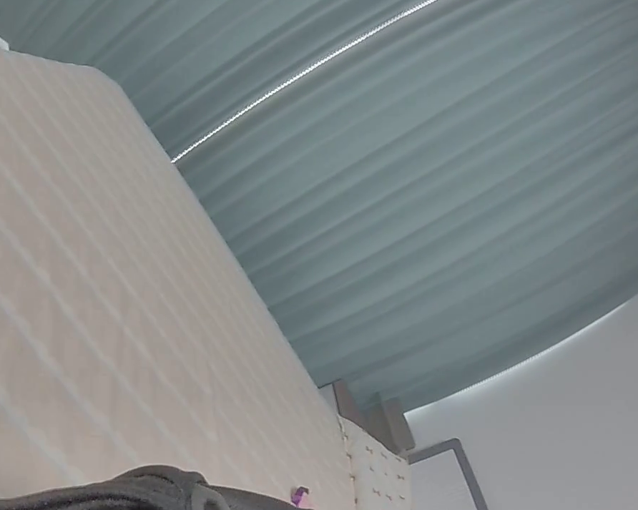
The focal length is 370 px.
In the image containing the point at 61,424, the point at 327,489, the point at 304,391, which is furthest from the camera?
the point at 304,391

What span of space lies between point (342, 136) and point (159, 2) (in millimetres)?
896

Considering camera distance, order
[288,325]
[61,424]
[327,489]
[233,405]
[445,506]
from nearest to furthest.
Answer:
[61,424]
[233,405]
[327,489]
[445,506]
[288,325]

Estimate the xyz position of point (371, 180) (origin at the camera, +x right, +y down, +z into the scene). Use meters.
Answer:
(0.218, -0.299, 1.574)

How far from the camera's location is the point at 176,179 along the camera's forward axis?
107.3 cm

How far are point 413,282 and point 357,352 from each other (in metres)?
0.437

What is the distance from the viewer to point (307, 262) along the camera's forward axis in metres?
1.661

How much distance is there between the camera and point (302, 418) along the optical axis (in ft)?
3.532

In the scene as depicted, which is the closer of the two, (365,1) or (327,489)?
(327,489)

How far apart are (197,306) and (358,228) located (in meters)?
1.004

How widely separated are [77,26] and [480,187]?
181.1cm

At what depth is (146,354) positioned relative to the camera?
48.8 cm

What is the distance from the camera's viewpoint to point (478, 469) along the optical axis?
1508mm

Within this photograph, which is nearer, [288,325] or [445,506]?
[445,506]

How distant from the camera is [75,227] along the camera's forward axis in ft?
1.527

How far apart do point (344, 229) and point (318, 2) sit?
2.943ft

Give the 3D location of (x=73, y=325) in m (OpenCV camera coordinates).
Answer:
(-0.285, 0.080, 0.366)

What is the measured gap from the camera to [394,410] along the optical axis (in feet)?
6.355

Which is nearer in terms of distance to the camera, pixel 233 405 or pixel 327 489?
pixel 233 405

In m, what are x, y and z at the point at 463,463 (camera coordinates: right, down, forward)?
(0.697, 0.872, 1.540)

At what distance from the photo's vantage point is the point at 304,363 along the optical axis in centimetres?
185.5

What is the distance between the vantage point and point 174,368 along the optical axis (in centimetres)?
54.1

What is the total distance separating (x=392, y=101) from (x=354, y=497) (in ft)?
4.811
